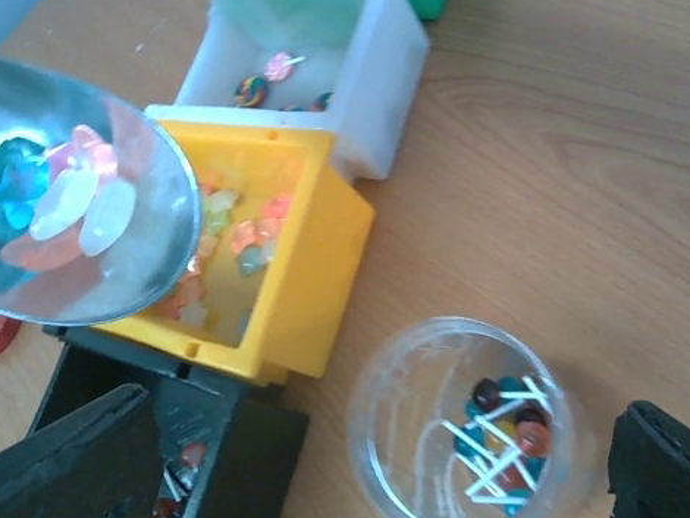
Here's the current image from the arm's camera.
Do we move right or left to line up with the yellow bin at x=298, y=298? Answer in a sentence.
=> Horizontally, the yellow bin is offset from the gripper to the left.
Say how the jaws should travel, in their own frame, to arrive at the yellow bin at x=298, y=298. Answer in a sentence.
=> Move 4.4 cm to the left, 7.8 cm down and 15.8 cm forward.
